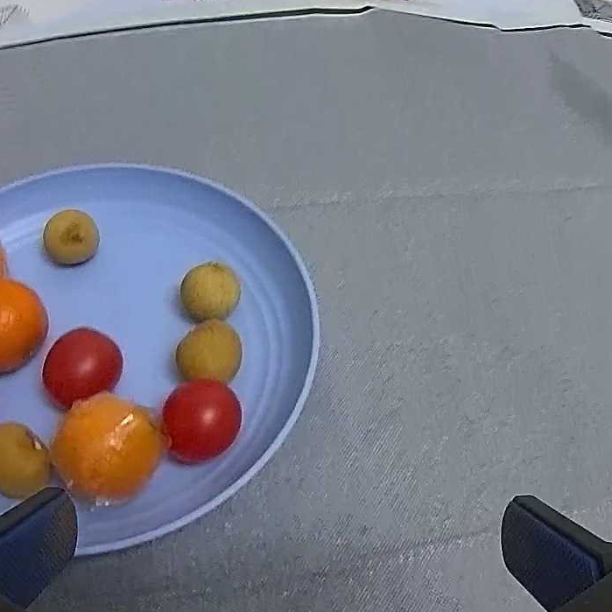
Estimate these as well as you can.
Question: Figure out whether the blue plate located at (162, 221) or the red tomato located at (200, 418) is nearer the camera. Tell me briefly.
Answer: The red tomato, I think.

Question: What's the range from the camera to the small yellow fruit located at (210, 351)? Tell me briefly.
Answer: 10.0 inches or so.

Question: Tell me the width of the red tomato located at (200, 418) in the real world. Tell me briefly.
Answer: About 1.1 inches across.

